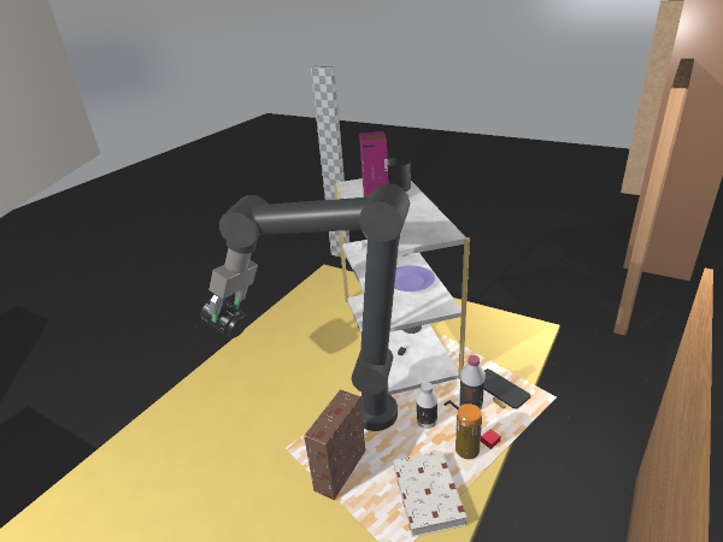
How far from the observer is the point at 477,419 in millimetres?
1194

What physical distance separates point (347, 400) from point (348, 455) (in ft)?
0.45

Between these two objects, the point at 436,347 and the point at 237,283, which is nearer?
the point at 237,283

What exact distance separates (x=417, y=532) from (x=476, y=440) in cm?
25.4

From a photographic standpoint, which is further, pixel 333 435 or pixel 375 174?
pixel 375 174

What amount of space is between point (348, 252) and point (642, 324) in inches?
69.47

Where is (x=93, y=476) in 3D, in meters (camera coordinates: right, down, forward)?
(-0.677, 0.518, 1.302)

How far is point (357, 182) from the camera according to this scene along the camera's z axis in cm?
163.9

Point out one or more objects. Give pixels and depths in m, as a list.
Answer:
- bottle [472,383]: 1.335 m
- box [374,160]: 1.385 m

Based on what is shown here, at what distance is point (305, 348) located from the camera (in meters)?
1.68

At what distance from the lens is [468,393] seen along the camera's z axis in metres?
1.36

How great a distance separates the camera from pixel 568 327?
103.19 inches

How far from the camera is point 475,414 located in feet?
3.95

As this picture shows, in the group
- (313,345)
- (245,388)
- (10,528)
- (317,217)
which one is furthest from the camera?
(313,345)

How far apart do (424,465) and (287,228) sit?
2.136ft

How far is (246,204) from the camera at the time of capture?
117.4 centimetres

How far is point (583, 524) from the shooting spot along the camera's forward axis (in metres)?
1.72

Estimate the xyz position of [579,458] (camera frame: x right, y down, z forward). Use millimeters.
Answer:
(833, 717, 1944)
